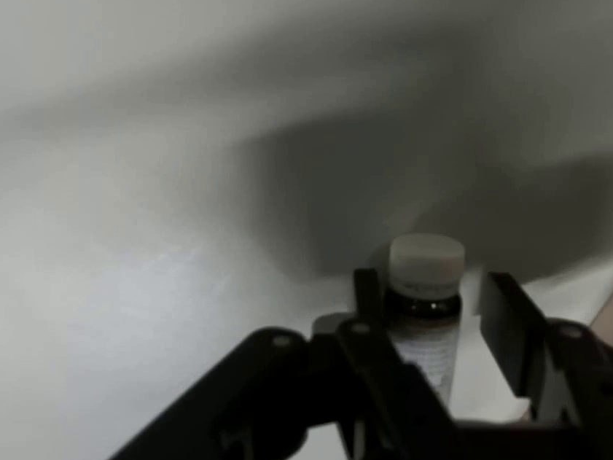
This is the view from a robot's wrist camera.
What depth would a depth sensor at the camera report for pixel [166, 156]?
16.0 cm
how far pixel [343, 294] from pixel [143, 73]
8.9 cm
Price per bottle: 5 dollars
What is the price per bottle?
5 dollars
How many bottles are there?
Just one
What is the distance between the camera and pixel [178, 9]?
14.7 cm
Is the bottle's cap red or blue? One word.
White
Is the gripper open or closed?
Open, around the bottle
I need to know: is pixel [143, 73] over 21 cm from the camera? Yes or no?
no
